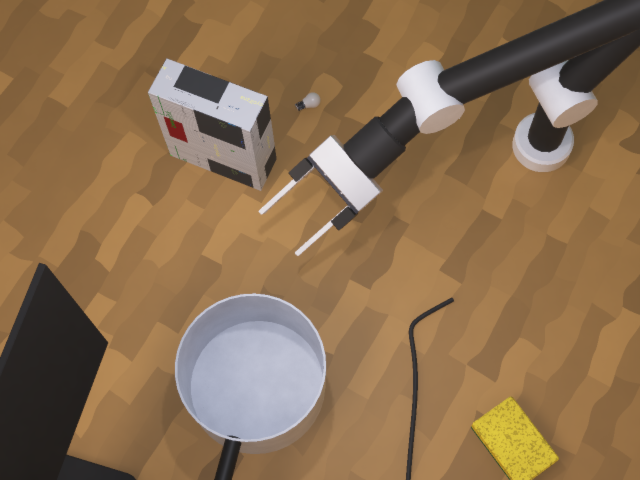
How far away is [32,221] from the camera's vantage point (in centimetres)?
160.0

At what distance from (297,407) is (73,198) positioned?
472 millimetres

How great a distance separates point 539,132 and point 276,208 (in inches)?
15.92

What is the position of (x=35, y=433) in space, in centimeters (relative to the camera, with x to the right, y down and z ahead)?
(-32.7, 22.2, 121.5)

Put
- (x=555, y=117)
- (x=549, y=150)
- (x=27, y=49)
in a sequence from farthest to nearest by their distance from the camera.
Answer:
(x=27, y=49), (x=549, y=150), (x=555, y=117)

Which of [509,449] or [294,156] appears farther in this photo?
[294,156]

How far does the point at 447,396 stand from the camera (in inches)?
58.72

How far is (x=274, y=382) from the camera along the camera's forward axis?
1500mm

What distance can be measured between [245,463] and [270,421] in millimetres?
67

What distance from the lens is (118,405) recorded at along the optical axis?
1497 millimetres

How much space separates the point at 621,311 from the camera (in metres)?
1.530

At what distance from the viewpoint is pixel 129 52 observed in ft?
5.576

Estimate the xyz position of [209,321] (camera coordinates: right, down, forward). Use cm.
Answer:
(-15.3, 11.3, 146.1)

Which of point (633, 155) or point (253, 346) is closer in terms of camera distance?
point (253, 346)

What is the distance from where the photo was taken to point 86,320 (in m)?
1.287

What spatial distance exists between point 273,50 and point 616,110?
54.7cm

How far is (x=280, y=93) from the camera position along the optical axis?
5.470ft
